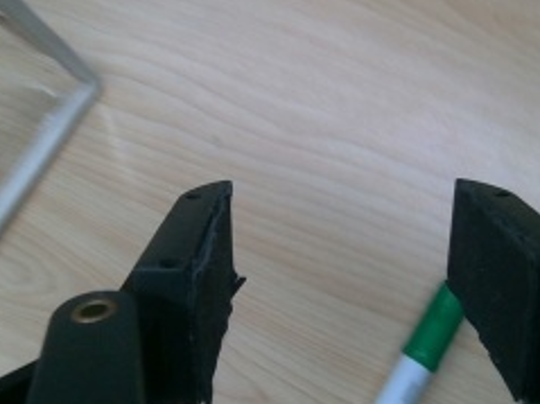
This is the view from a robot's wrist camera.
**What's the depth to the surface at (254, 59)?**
Its depth is about 277 mm.

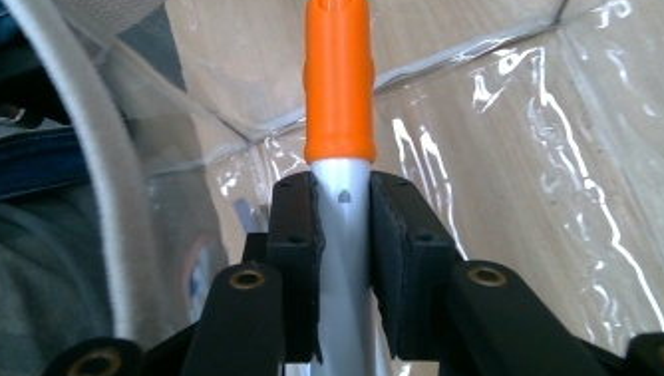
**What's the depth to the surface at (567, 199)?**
Its depth is about 240 mm.

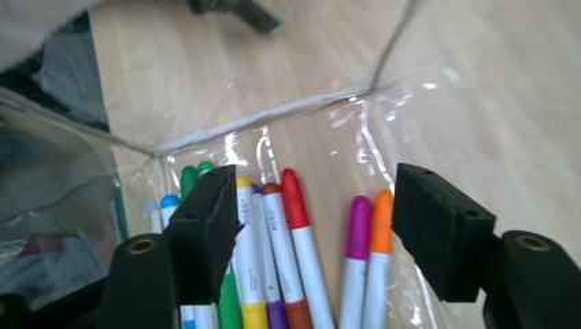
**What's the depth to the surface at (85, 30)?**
Its depth is about 287 mm.

